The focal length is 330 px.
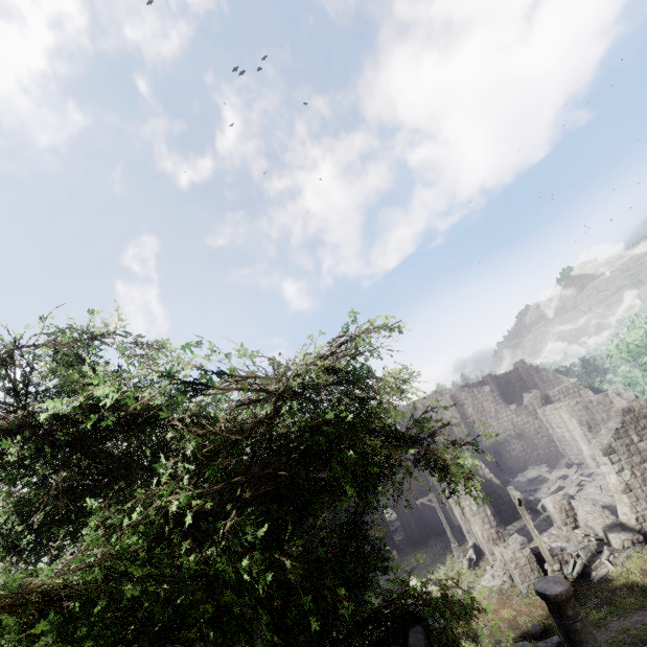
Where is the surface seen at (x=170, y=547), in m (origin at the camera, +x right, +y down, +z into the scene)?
(-2.16, 3.17, 4.63)

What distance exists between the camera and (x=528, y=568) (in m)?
17.1

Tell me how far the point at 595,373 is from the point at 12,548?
65.8 meters

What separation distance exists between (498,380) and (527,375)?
12.4 ft

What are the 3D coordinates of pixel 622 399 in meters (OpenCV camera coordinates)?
(28.66, 7.45, 32.45)

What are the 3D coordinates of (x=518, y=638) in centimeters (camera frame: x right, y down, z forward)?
(829, 1343, 1412)

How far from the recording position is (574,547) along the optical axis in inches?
696

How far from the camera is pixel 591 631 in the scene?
571 cm

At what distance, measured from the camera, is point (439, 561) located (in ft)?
83.0

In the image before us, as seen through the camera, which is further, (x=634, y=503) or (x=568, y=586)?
(x=634, y=503)

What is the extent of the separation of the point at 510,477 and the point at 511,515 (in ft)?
52.7

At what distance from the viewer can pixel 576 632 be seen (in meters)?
5.67

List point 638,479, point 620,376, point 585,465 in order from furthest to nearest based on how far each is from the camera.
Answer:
point 620,376
point 585,465
point 638,479

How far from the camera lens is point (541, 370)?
43.3 m

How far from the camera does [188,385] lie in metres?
3.23

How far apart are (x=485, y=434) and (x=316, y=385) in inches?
116

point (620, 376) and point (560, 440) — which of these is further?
point (620, 376)

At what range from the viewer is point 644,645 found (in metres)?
11.4

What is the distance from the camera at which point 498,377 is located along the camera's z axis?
48.5 meters

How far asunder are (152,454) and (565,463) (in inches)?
1563

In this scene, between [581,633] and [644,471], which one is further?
[644,471]

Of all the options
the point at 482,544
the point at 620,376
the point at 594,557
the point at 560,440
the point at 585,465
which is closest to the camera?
the point at 594,557

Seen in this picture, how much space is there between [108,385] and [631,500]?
82.2 feet
